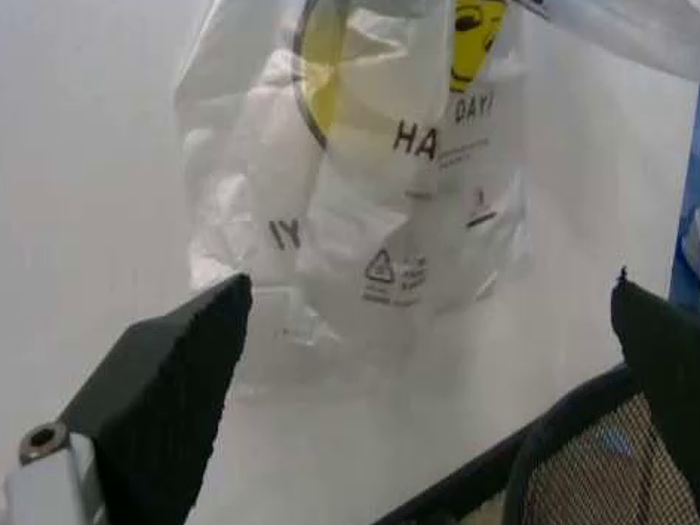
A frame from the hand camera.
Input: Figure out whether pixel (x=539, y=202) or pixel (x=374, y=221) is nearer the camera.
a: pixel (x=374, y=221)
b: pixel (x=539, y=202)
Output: a
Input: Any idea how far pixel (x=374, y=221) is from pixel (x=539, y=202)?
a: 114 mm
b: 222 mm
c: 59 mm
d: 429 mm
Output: b
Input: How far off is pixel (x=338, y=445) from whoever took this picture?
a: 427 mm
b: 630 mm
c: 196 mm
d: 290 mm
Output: a
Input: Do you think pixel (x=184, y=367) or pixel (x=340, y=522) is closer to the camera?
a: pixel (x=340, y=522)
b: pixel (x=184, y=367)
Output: b
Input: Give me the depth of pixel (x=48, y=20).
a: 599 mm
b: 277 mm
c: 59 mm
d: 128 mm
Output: b
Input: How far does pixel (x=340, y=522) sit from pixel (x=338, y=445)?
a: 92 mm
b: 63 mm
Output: b
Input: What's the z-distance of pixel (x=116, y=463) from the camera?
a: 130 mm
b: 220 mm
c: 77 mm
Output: c
